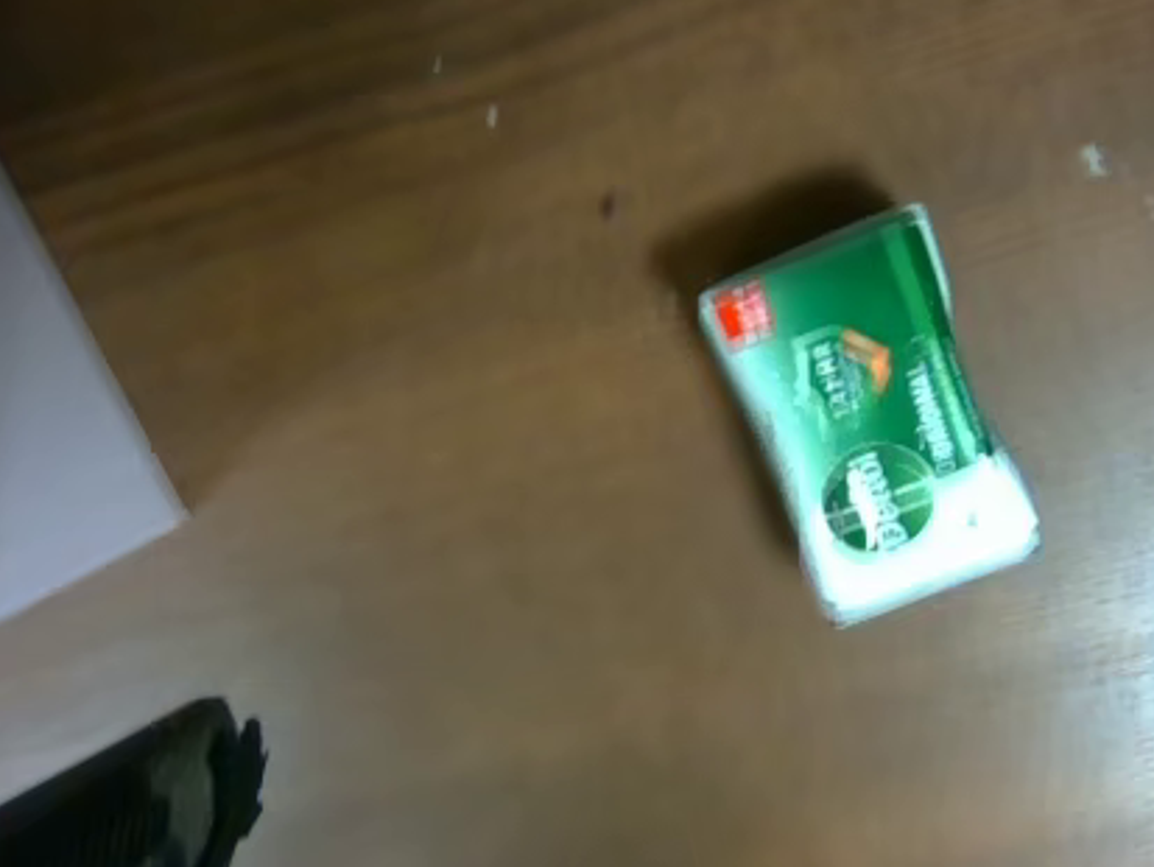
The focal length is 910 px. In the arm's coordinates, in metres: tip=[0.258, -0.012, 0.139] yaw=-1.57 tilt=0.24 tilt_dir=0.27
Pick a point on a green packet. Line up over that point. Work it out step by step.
Green packet: pixel (828, 325)
Where the gripper would land: (719, 435)
Error right in the picture ≈ 0.025 m
Error up in the picture ≈ 0.033 m
Picture right, in the arm's axes = (cos(yaw), sin(yaw)) = (cos(-1.57), sin(-1.57)) = (0.001, -1.000)
Picture up, in the arm's axes = (-sin(yaw), cos(yaw)) = (1.000, 0.001)
Move = error right · picture right + error up · picture up = 0.025 · (0.001, -1.000) + 0.033 · (1.000, 0.001) = (0.033, -0.025) m
Target = tip + move = (0.258, -0.012) + (0.033, -0.025) = (0.291, -0.037) m
Distance to move = √(0.033² + (-0.025)²) = 0.041 m
Lined up to begin with (within 0.02 m)? 0.041 ≥ 0.02, so no
